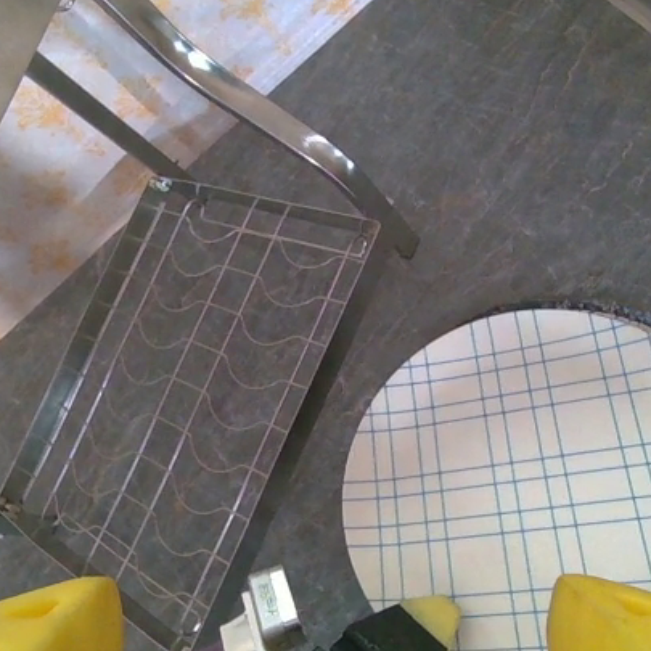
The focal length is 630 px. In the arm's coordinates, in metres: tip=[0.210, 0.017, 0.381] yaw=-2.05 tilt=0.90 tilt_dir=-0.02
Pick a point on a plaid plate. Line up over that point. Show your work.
Plaid plate: at (568, 489)
Going straight down, the gripper lands at: (615, 583)
Offset right in the picture ≈ -0.020 m
Offset up in the picture ≈ 0.060 m
Picture right, in the arm's axes = (cos(yaw), sin(yaw)) = (cos(-2.05), sin(-2.05)) = (-0.461, -0.887)
Picture up, in the arm's axes = (-sin(yaw), cos(yaw)) = (0.887, -0.461)
Move = offset right * picture right + offset up * picture up = -0.020 * (-0.461, -0.887) + 0.060 * (0.887, -0.461) = (0.062, -0.010) m
New position = tip + move = (0.210, 0.017) + (0.062, -0.010) = (0.272, 0.007) m
Length of the move = sqrt(0.062^2 + (-0.010)^2) = 0.063 m
Already lined up (within 0.02 m)? 0.063 >= 0.02, so no
